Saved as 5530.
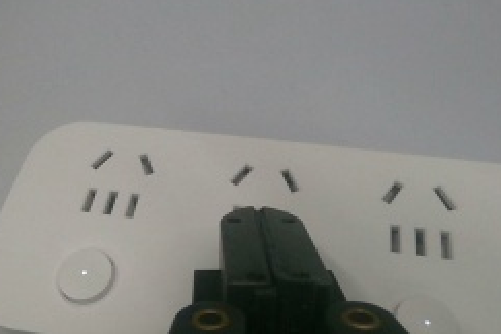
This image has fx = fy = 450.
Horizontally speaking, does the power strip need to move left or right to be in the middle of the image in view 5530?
Right.
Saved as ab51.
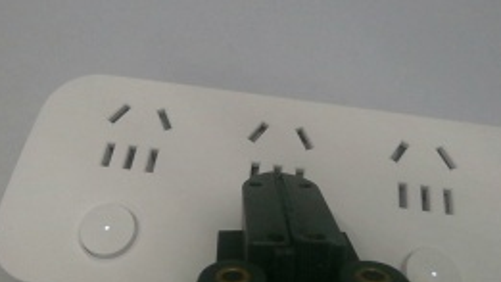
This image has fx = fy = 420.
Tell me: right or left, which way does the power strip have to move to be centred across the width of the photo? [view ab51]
Left.
